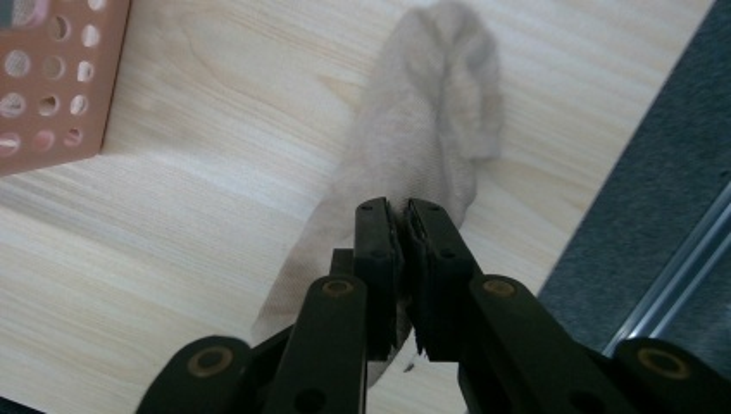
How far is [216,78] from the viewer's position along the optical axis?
179 mm

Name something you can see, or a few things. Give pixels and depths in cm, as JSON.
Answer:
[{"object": "beige sock", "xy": [412, 163], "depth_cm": 14.3}]

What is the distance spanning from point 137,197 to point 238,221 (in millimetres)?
56

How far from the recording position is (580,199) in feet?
0.60

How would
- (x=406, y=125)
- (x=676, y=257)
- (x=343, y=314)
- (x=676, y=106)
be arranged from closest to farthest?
(x=343, y=314), (x=406, y=125), (x=676, y=106), (x=676, y=257)

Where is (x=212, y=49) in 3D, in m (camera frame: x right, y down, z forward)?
(-0.072, -0.074, 0.176)

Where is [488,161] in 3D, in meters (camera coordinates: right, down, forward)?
(0.060, -0.022, 0.180)

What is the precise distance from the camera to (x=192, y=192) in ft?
0.64

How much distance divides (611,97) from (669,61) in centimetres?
2.7

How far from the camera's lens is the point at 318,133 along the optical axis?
18.2cm

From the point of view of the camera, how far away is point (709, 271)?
0.84m

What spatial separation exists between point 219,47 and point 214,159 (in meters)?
0.05

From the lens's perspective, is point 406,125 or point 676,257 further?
point 676,257

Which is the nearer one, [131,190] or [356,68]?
[356,68]

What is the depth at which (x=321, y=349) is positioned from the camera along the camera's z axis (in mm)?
56

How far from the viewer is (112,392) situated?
0.23m

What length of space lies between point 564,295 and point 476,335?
0.96 m

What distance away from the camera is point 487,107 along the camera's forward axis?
0.566 feet
